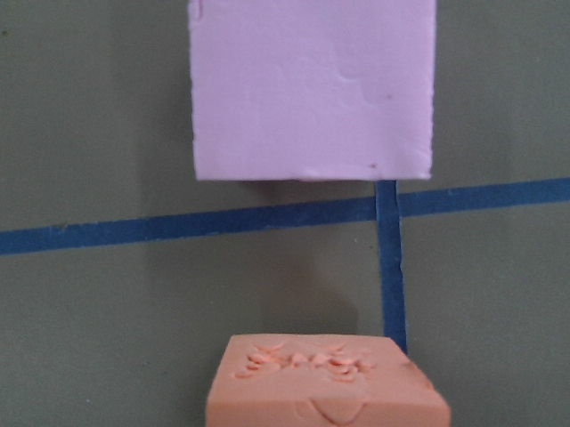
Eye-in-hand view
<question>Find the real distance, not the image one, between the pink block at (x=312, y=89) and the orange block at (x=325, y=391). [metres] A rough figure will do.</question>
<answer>0.08 m</answer>
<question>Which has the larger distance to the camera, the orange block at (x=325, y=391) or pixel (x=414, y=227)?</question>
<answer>pixel (x=414, y=227)</answer>
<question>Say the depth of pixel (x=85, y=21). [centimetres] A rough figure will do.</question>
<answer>16 cm</answer>
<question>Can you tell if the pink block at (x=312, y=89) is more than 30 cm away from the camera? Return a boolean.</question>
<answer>false</answer>
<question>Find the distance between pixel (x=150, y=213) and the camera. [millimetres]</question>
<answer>168 mm</answer>
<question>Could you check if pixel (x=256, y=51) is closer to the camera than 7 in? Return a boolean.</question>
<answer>true</answer>
